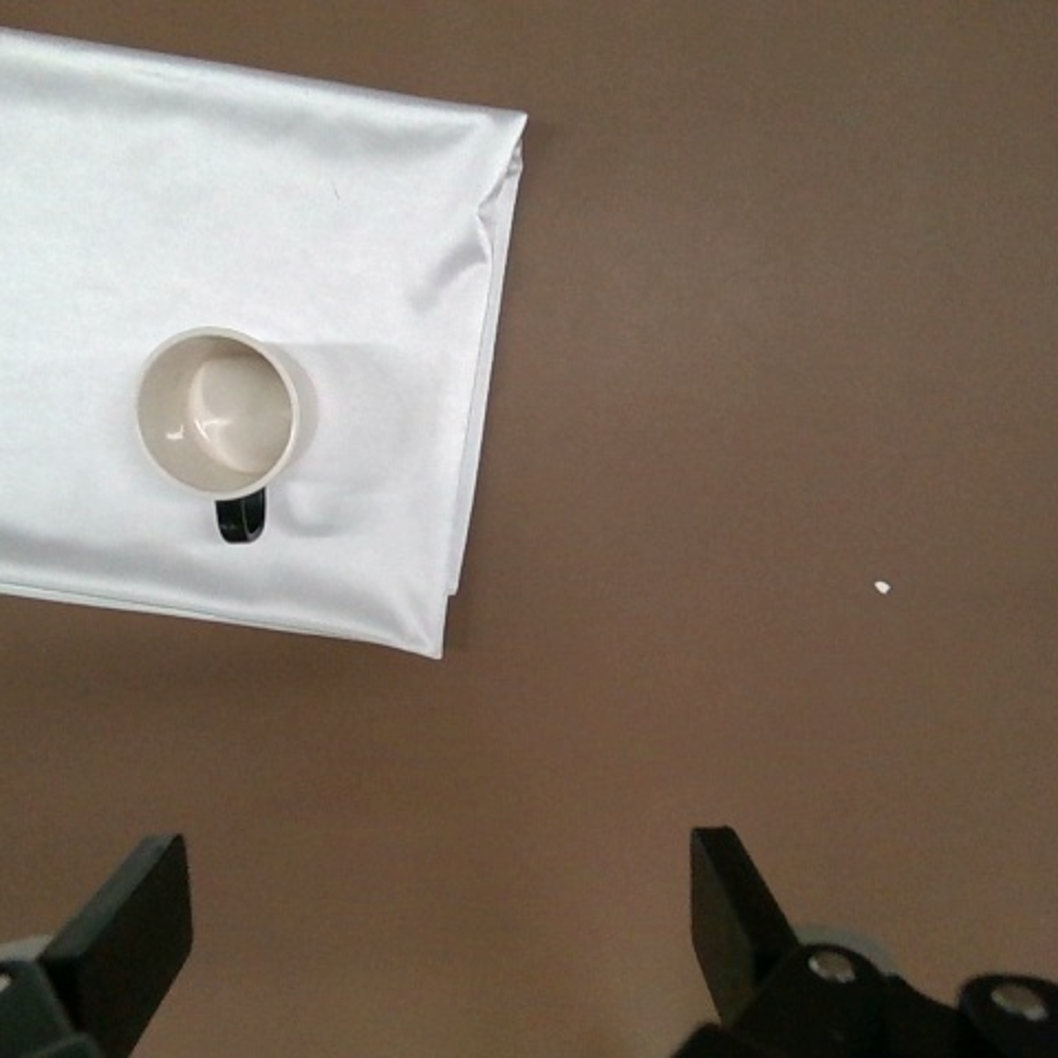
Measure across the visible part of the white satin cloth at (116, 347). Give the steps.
Actual span: about 34.9 cm
Edge pixels: (80, 602), (158, 56)
Span in the image = sqrt((158 - 80)^2 + (602 - 56)^2) = 552 px
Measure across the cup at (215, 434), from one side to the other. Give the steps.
Actual span: about 10.1 cm
Edge pixels: (170, 476), (285, 371)
Span in the image = sqrt((285 - 170)^2 + (476 - 371)^2) = 156 px
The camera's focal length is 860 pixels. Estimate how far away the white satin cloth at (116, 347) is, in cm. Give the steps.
Depth = focal length * actual span / span in the image = 860 * 34.9 / 552 = 54.4 cm
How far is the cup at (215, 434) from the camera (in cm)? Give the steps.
Depth = focal length * actual span / span in the image = 860 * 10.1 / 156 = 55.7 cm
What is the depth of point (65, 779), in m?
0.596
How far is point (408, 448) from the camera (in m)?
0.557
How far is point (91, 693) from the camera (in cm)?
58.6
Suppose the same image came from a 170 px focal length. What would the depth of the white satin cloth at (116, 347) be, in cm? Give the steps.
Depth = focal length * actual span / span in the image = 170 * 34.9 / 552 = 10.7 cm
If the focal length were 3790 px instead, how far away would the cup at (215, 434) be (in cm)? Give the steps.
Depth = focal length * actual span / span in the image = 3790 * 10.1 / 156 = 245.4 cm
